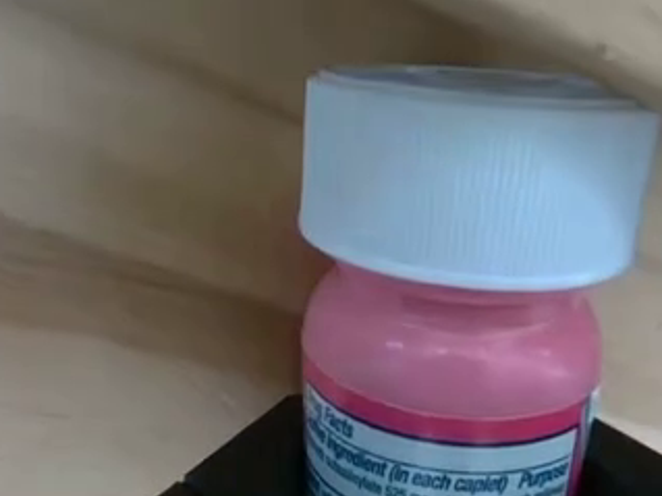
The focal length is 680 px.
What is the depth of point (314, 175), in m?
0.071
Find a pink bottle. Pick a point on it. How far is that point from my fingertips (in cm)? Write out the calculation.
Where the fingertips would meet: pixel (429, 419), depth ≈ 10.9 cm
Pink bottle: pixel (478, 167), depth ≈ 6.2 cm
Forward = object depth - fingertip depth = 6.2 - 10.9 = -4.7 cm
Right of the fingertips ≈ 0.0 cm
Down from the fingertips ≈ -3.1 cm
Distance = √(forward² + right² + down²) = √((-4.7)² + 0.0² + (-3.1)²) = 5.6 cm
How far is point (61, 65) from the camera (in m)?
0.082
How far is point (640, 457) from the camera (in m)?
0.080
